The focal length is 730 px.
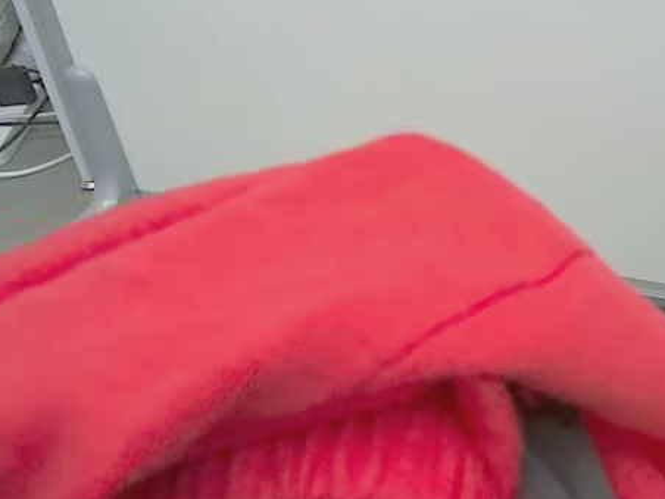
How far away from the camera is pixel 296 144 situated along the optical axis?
0.809 m

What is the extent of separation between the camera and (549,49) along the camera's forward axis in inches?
23.96

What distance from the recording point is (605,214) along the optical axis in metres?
0.680

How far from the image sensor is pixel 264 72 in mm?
772

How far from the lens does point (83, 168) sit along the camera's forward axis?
107.1cm

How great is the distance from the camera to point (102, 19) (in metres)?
0.832

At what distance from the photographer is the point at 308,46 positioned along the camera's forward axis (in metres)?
0.727

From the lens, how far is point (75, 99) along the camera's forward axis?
0.902 meters

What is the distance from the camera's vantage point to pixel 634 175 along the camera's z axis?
0.638 meters
